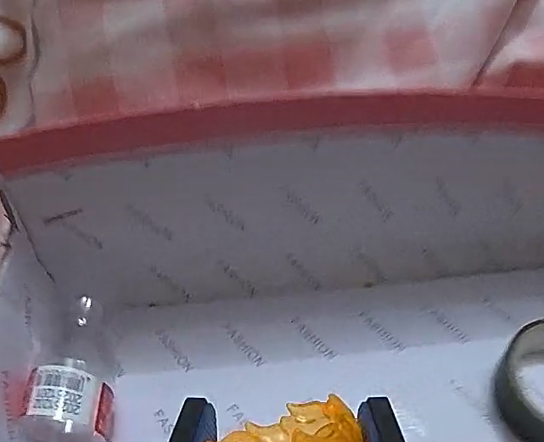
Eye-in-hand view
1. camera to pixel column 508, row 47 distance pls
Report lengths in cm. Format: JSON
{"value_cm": 16.9}
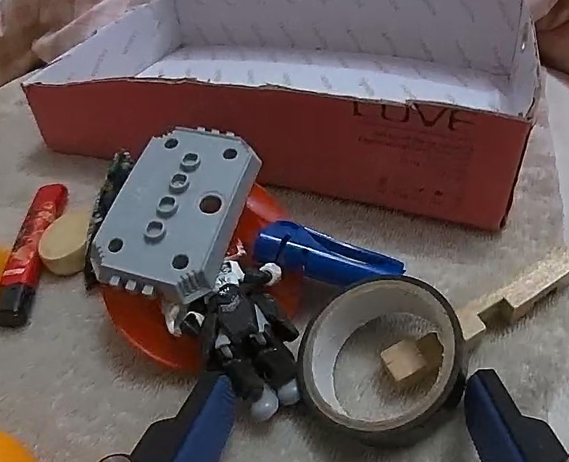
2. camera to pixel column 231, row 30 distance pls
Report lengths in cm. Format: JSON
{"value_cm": 33.8}
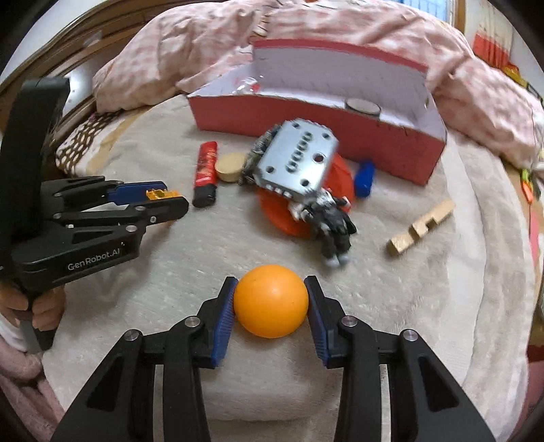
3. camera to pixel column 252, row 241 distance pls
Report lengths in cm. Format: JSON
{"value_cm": 14.5}
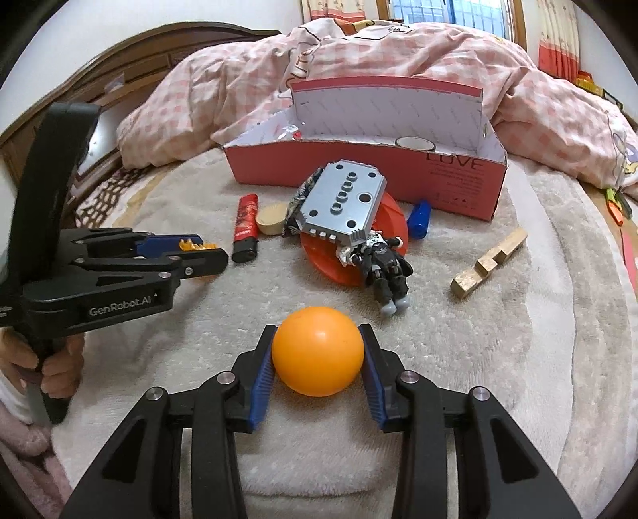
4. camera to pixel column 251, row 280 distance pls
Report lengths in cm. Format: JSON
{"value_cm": 16.6}
